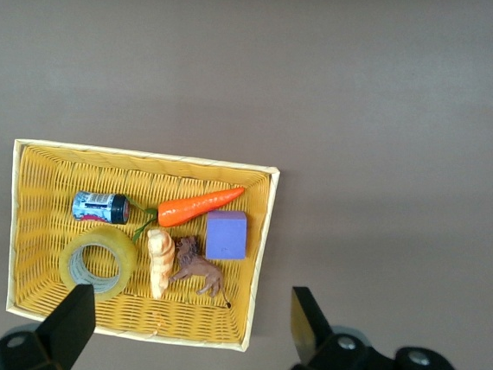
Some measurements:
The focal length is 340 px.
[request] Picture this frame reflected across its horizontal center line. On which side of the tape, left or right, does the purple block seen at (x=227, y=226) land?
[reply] Right
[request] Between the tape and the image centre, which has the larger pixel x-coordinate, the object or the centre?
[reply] The centre
